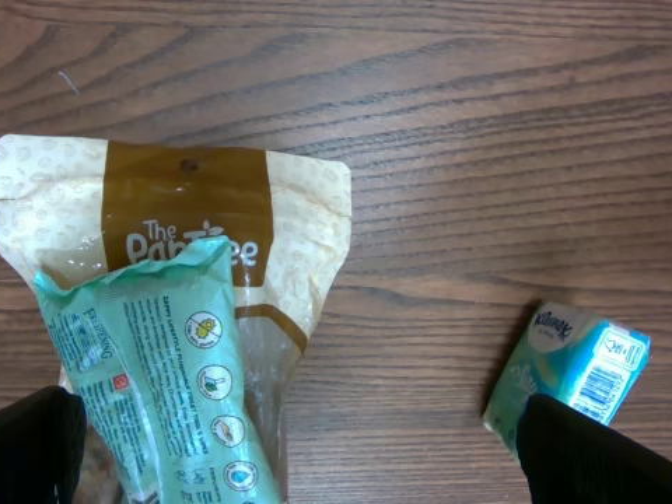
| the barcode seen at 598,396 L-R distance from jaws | 12.9 cm right |
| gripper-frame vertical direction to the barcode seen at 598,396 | down |
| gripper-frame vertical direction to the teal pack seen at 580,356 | down |
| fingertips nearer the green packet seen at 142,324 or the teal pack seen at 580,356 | the green packet |
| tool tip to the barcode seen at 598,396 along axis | 7.4 cm |
